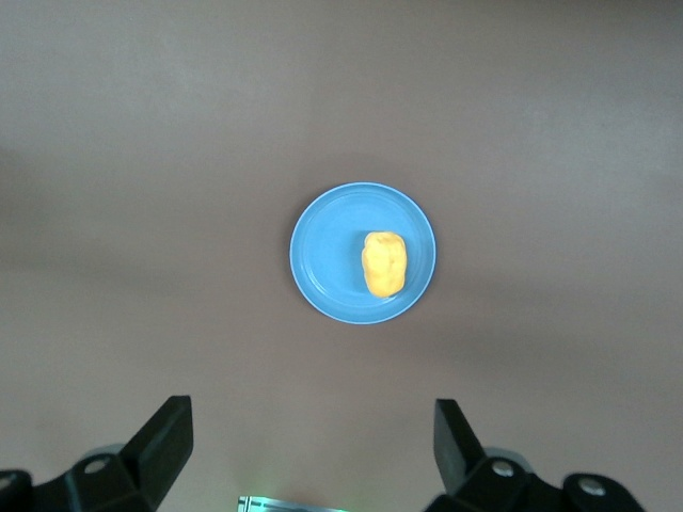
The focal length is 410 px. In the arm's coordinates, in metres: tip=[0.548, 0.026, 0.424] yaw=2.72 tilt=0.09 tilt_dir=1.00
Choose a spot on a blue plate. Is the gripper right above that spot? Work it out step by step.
Blue plate: at (333, 228)
Spot straight below the gripper: (337, 238)
Error right in the picture ≈ -0.005 m
Error up in the picture ≈ 0.014 m
Picture right, in the arm's axes = (cos(yaw), sin(yaw)) = (cos(2.72), sin(2.72)) = (-0.912, 0.409)
Picture up, in the arm's axes = (-sin(yaw), cos(yaw)) = (-0.409, -0.912)
Move = error right × picture right + error up × picture up = -0.005 × (-0.912, 0.409) + 0.014 × (-0.409, -0.912) = (-0.001, -0.015) m
Target = tip + move = (0.548, 0.026) + (-0.001, -0.015) = (0.547, 0.011) m
Length of the move = √((-0.001)² + (-0.015)²) = 0.015 m
Lined up (within 0.02 m)? 0.015 < 0.02, so yes
